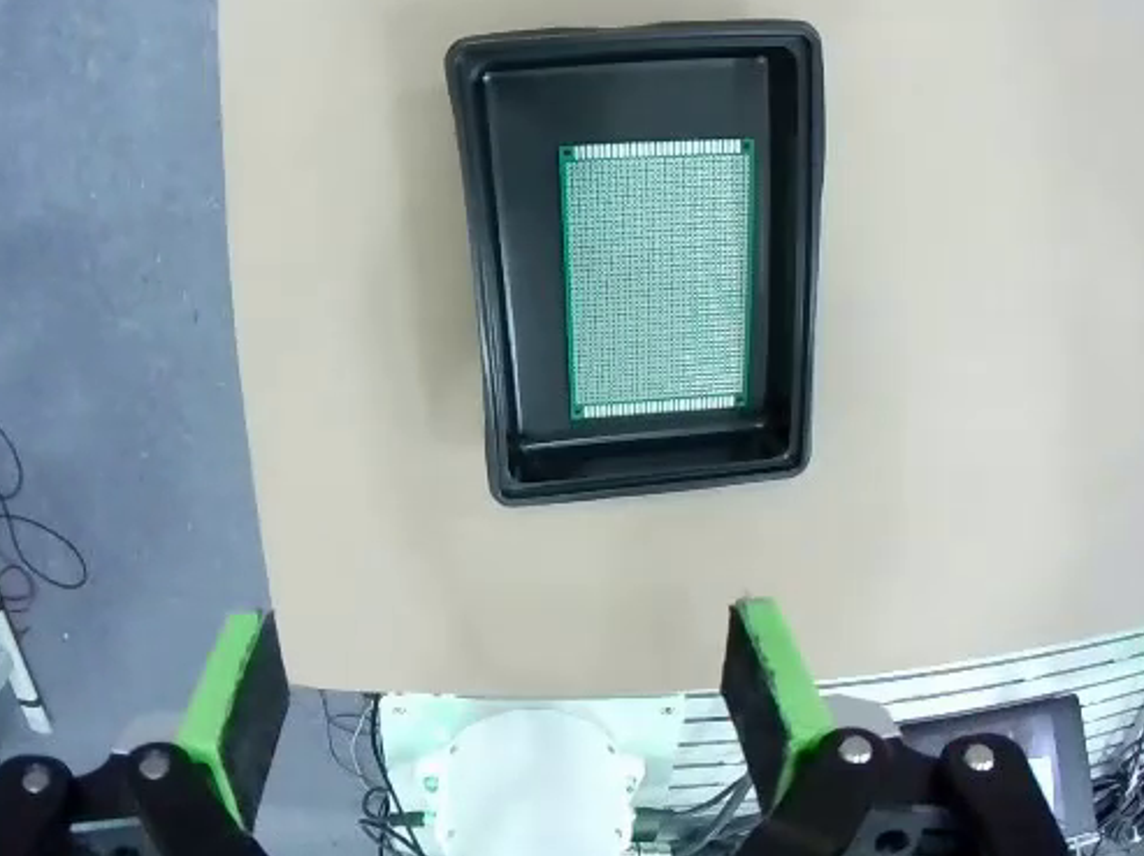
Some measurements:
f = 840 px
> Hey, how wide's the BCB?
[A] 2 in
[B] 3 in
B
> I'm curious how wide the tray is.
[A] 5 in
[B] 2 in
A
